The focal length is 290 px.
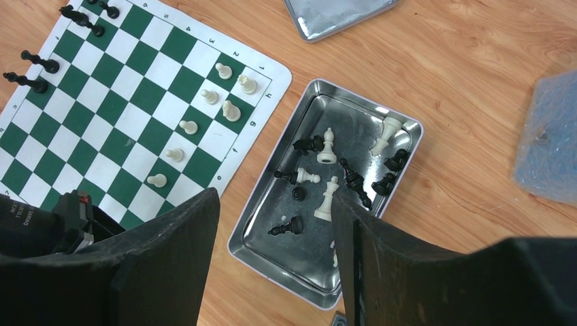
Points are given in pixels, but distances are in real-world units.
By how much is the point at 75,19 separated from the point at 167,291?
1.464 feet

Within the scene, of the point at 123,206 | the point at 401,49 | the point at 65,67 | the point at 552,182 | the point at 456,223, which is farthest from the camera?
the point at 65,67

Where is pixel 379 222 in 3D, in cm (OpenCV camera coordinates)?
(3.2, 2.1, 9.9)

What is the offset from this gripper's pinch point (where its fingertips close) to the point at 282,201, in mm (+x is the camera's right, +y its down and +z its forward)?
(3, 26, 171)

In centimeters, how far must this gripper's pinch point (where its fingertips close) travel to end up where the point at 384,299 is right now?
8.6

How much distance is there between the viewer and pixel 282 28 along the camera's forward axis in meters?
0.343

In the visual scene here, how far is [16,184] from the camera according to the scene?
0.386 meters

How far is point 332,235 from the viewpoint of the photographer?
0.307 metres

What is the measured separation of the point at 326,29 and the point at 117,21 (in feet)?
0.910

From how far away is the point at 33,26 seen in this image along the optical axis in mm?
409

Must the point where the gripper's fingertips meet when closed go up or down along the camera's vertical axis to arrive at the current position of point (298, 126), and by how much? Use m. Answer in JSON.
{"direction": "up", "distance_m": 0.055}

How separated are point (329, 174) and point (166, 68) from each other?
0.241m

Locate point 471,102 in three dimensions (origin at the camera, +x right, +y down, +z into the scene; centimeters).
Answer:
(19.1, -6.0, 29.8)

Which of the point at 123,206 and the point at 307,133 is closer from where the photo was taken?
the point at 307,133

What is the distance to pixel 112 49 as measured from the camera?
0.381m

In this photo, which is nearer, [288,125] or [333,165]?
[288,125]

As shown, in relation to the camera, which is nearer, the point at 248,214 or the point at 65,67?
the point at 248,214

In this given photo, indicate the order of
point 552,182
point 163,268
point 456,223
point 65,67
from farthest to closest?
1. point 65,67
2. point 456,223
3. point 552,182
4. point 163,268

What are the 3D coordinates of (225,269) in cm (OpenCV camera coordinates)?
(-6.7, 12.1, 32.6)

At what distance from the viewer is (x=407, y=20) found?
0.319 m

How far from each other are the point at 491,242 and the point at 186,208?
29.8 centimetres

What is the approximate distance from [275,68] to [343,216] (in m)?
0.262

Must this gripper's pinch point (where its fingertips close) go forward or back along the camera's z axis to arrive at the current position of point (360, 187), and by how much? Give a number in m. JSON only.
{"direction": "forward", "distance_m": 0.146}

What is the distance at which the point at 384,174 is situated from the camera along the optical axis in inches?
11.98

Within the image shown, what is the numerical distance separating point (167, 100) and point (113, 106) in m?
0.076

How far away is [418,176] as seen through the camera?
0.985 ft

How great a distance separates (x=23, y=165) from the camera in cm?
38.7
